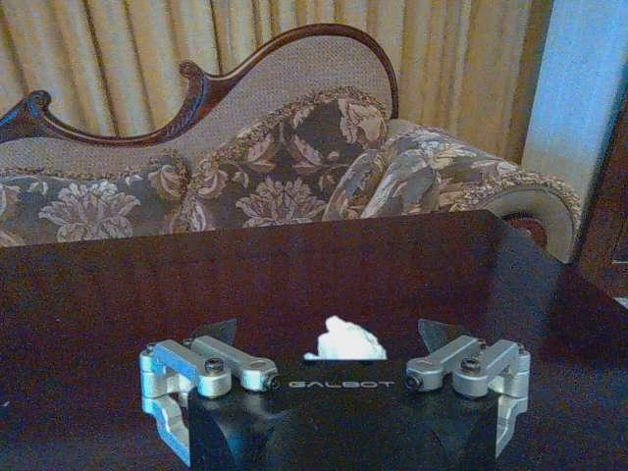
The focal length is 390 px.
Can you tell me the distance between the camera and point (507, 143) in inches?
89.16

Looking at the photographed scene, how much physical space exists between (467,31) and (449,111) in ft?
1.294

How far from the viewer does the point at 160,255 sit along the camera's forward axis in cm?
39.8

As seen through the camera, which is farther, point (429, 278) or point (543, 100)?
point (543, 100)

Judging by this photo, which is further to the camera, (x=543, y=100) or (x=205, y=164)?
(x=543, y=100)

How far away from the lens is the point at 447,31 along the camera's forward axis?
1989 millimetres

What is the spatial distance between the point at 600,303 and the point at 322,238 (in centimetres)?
25.4

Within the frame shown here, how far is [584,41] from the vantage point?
147.5 cm

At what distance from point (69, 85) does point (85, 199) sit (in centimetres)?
90.0

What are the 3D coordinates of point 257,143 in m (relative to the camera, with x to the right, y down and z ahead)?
(-0.179, -0.318, 1.301)

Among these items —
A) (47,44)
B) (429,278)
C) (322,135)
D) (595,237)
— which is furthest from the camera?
(47,44)

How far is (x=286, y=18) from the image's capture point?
72.88 inches

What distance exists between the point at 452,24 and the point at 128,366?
2.249 metres

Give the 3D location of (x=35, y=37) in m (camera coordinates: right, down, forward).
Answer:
(-1.243, -0.905, 1.725)

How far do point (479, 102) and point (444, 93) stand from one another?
20.8cm

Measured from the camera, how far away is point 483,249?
39.2 centimetres

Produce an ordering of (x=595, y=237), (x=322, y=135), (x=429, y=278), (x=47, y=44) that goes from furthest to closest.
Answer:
(x=47, y=44) → (x=595, y=237) → (x=322, y=135) → (x=429, y=278)

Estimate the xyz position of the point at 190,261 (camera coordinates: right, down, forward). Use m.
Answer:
(-0.120, 0.024, 0.385)

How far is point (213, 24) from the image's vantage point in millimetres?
1781

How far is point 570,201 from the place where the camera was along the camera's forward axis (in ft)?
2.804

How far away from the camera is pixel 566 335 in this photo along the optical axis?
0.910 feet

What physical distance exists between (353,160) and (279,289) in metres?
1.029

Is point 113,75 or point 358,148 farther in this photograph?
point 113,75
